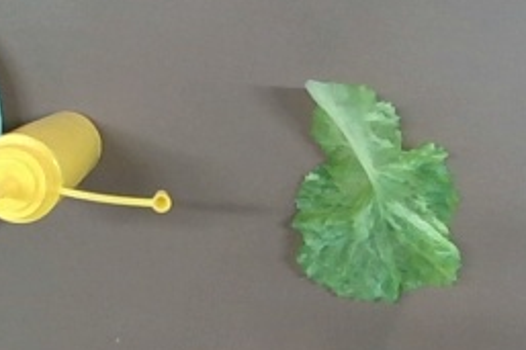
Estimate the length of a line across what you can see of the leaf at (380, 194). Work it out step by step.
Actual span ≈ 13.8 cm
Endpoints: (370, 300), (390, 105)
Span in the image = √((390 − 370)² + (300 − 105)²) = 196 px
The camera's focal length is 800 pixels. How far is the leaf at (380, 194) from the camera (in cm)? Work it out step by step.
Depth = focal length × actual span ÷ span in the image = 800 × 13.8 ÷ 196 = 56.3 cm
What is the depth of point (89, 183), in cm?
55.9
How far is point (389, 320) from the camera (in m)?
0.57
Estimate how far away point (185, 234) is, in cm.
56.4
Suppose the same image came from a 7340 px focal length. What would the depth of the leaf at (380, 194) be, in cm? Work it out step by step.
Depth = focal length × actual span ÷ span in the image = 7340 × 13.8 ÷ 196 = 516.8 cm
